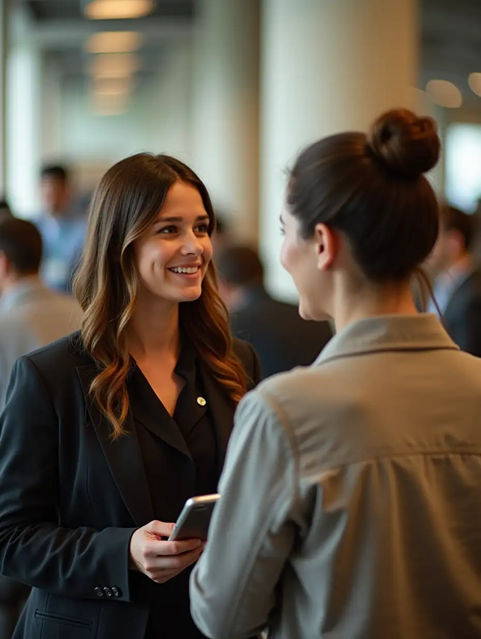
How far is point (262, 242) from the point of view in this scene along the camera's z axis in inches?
355

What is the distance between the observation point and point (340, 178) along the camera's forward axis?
144cm

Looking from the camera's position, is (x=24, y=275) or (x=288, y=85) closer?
(x=24, y=275)

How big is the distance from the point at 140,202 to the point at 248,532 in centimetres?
99

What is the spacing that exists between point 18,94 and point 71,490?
16042mm

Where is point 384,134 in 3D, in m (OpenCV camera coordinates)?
(0.23, -0.29, 1.48)

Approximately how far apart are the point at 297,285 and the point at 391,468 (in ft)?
1.14

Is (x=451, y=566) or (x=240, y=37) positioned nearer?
(x=451, y=566)

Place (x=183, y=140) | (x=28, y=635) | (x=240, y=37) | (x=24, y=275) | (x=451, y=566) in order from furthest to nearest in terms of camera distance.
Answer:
(x=183, y=140), (x=240, y=37), (x=24, y=275), (x=28, y=635), (x=451, y=566)

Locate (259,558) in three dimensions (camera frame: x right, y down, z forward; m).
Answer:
(0.03, 0.36, 1.40)

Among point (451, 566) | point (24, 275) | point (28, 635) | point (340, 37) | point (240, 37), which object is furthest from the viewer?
point (240, 37)

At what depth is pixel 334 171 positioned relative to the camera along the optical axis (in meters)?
1.45

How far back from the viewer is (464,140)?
82.2 feet

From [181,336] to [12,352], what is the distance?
4.59 ft

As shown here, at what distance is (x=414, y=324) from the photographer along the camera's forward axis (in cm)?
149

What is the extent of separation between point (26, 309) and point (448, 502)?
2564 millimetres

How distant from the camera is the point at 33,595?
84.0 inches

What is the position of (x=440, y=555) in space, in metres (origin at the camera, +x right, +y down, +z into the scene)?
(0.31, 0.36, 1.43)

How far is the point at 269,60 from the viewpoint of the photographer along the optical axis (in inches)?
285

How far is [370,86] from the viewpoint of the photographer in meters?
6.54

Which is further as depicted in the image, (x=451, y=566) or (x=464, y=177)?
(x=464, y=177)

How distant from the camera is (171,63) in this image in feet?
73.2

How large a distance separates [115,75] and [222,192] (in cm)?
1171
